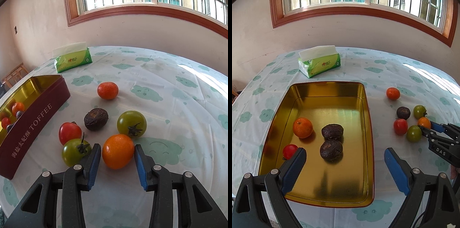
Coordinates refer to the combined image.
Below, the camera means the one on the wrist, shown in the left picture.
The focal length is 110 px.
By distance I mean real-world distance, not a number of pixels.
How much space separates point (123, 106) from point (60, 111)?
0.122 m

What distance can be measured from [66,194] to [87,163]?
0.035 meters

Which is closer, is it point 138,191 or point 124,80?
point 138,191

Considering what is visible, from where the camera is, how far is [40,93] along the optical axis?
10.22 inches

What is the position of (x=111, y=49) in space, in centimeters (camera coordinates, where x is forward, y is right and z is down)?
(46.4, -1.2, -31.9)

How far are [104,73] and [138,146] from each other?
0.754 feet

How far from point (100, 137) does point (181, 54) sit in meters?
0.722

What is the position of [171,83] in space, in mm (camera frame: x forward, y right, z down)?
(225, 137, -75)

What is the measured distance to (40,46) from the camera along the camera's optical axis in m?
1.084

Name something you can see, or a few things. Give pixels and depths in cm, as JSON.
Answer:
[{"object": "smooth round orange tomato", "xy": [118, 151], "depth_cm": 10.0}]

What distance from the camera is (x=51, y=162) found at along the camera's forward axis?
124mm

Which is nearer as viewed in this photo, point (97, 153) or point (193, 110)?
point (97, 153)

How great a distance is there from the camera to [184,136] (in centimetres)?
13.2

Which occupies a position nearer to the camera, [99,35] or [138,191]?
[138,191]

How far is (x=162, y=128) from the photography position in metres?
0.146

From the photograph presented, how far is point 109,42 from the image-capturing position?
719 millimetres

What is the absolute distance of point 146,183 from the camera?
0.063 meters

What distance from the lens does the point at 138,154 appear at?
0.096 metres
